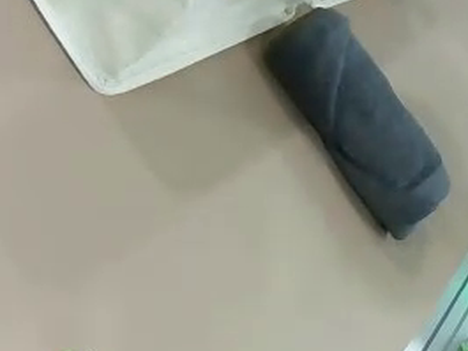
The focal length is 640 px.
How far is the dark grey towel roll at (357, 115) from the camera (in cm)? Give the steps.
Real size: about 20.5 cm
Edge pixels: (294, 25), (426, 215)
Apparent size = sqrt((426 - 294)^2 + (215 - 25)^2) = 231 px
Distance from the camera = focal length * real size / apparent size = 640 * 20.5 / 231 = 56.8 cm
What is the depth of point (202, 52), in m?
0.52
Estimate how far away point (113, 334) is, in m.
0.38
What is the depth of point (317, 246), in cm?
52.9
